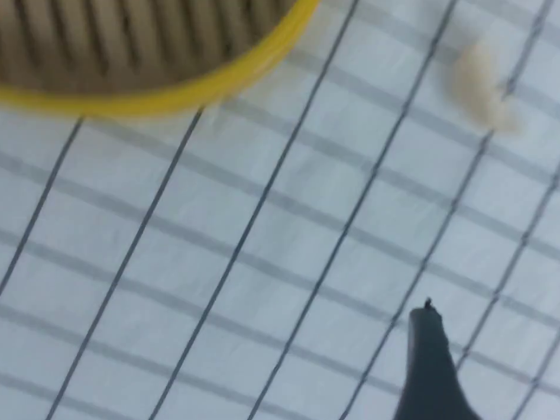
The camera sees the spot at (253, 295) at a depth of 29cm.
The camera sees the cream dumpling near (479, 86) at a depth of 28cm.
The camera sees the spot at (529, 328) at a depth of 30cm.
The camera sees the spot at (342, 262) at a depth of 29cm.
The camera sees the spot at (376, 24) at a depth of 28cm.
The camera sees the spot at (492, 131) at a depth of 29cm.
